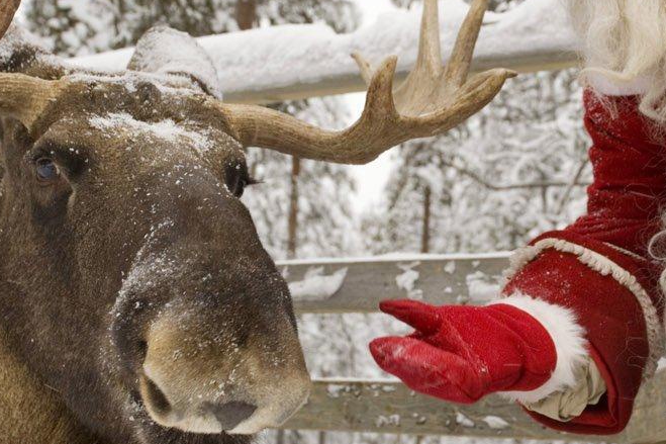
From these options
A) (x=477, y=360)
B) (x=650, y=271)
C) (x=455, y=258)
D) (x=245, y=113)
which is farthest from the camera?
(x=455, y=258)

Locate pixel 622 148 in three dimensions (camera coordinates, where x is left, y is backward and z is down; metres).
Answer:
(-0.72, -2.26, -0.18)

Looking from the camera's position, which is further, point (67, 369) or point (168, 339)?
point (67, 369)

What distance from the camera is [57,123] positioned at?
7.85 feet

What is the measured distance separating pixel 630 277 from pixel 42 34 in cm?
762

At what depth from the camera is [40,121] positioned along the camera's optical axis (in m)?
2.48

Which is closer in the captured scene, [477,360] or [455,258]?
[477,360]

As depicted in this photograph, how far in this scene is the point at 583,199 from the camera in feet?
32.6

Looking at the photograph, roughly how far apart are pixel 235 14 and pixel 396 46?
25.0 feet

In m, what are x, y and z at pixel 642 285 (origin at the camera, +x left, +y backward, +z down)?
(-0.72, -2.12, 0.15)

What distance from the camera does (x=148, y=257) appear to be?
201 centimetres

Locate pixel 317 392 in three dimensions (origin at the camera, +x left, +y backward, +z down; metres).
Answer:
(0.06, -3.71, 0.68)

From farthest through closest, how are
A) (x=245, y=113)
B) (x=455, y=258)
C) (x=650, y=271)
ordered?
(x=455, y=258), (x=245, y=113), (x=650, y=271)

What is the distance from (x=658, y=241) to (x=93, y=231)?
53.1 inches

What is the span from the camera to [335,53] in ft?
11.8

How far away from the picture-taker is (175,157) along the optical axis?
2.29 meters

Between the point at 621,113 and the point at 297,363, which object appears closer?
the point at 297,363

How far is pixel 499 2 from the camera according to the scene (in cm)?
880

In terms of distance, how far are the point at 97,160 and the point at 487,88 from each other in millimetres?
1180

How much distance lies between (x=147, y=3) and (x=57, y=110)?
6.68 metres

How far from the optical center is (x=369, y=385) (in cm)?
357

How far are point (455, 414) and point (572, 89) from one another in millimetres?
5416

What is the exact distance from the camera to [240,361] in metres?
1.74
